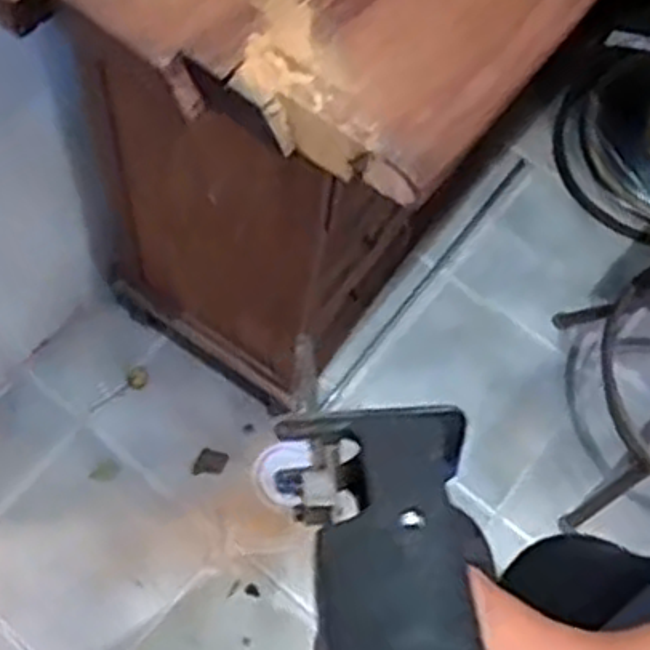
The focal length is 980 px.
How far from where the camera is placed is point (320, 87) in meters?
0.657

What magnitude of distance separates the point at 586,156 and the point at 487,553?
79.0cm

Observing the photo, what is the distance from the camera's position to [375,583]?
0.348 metres

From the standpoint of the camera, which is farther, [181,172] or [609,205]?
[609,205]

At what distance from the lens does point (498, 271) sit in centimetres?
177.5

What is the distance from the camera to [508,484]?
5.269 ft

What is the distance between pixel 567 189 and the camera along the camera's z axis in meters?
1.859

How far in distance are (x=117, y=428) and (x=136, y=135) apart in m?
0.672

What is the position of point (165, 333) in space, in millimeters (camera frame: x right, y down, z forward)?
(-264, 14, 1607)

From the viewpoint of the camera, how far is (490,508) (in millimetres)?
1582

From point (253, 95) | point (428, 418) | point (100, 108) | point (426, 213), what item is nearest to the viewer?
point (428, 418)

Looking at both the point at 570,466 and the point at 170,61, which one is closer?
the point at 170,61

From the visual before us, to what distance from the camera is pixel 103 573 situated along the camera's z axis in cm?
152.2

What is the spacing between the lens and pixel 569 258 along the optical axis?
70.25 inches

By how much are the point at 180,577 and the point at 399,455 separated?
1.208 m

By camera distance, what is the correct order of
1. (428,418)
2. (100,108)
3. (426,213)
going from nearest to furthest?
(428,418)
(100,108)
(426,213)

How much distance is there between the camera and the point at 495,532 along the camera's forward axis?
1.566m

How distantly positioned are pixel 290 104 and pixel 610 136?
136.3cm

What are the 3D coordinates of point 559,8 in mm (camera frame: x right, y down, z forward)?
(172, -232, 716)

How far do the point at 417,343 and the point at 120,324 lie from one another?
1.644 feet

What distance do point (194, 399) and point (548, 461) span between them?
59.3cm

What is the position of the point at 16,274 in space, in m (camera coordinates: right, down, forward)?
(-0.455, -0.074, 1.421)

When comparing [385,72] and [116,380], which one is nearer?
[385,72]
